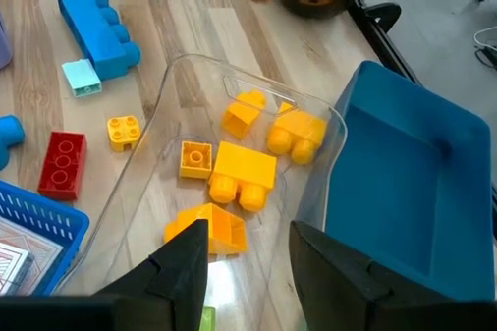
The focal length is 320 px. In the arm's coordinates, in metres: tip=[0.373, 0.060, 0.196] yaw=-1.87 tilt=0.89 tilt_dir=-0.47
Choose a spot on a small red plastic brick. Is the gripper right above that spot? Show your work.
Small red plastic brick: pixel (64, 161)
Where the gripper would land: (183, 310)
Error right in the picture ~ -0.125 m
Error up in the picture ~ 0.127 m
Picture right, in the arm's axes = (cos(yaw), sin(yaw)) = (cos(-1.87), sin(-1.87)) = (-0.295, -0.956)
Picture up, in the arm's axes = (-sin(yaw), cos(yaw)) = (0.956, -0.295)
Move = error right * picture right + error up * picture up = -0.125 * (-0.295, -0.956) + 0.127 * (0.956, -0.295) = (0.158, 0.082) m
Goal = tip + move = (0.373, 0.060) + (0.158, 0.082) = (0.531, 0.142) m
Distance to move = sqrt(0.158**2 + 0.082**2) = 0.178 m
Lined up (within 0.02 m)? 0.178 >= 0.02, so no
